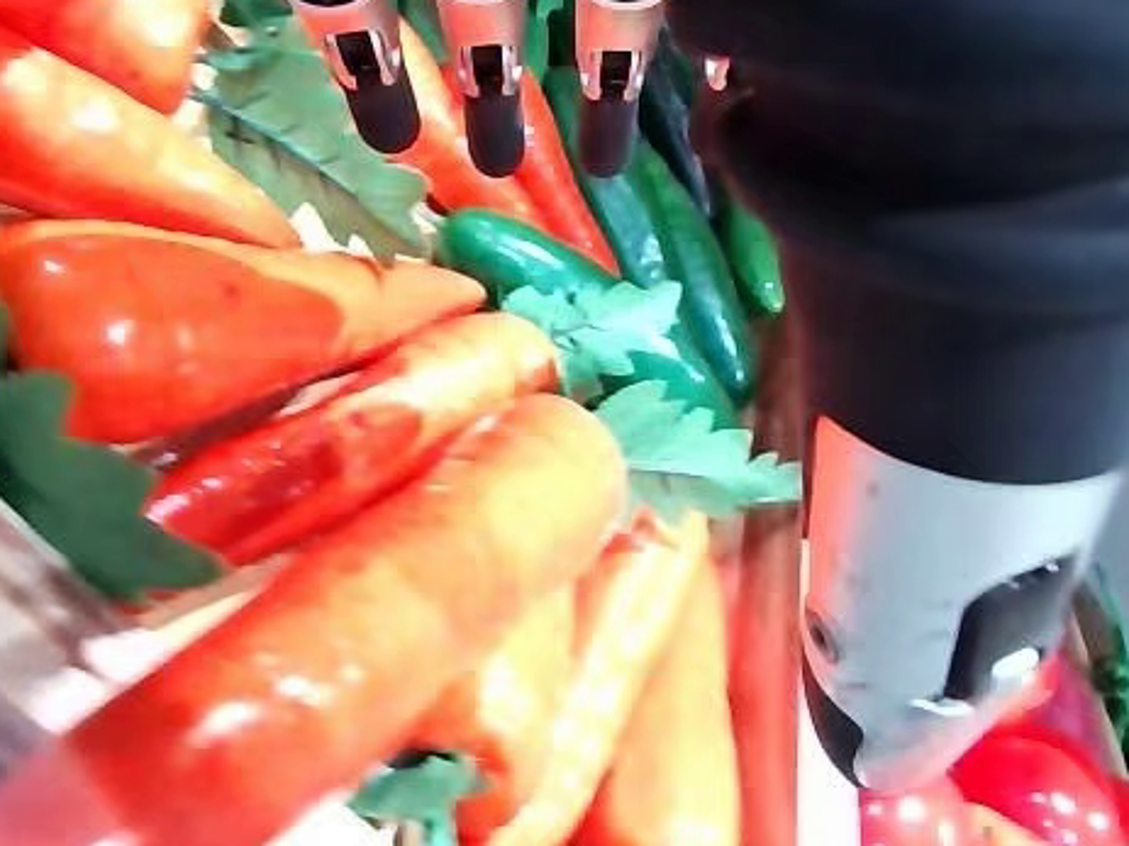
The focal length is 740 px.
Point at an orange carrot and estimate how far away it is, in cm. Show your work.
Location: (274, 710)
Edges: (218, 627), (338, 787)
Span in the image = √((338 - 218)² + (787 - 627)²) = 200 px
Actual span ≈ 3.0 cm
Depth = focal length × actual span / span in the image = 740 × 3.0 / 200 = 11.1 cm
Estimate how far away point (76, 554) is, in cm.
12.7
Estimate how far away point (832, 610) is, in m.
0.089
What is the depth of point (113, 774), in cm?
9.3
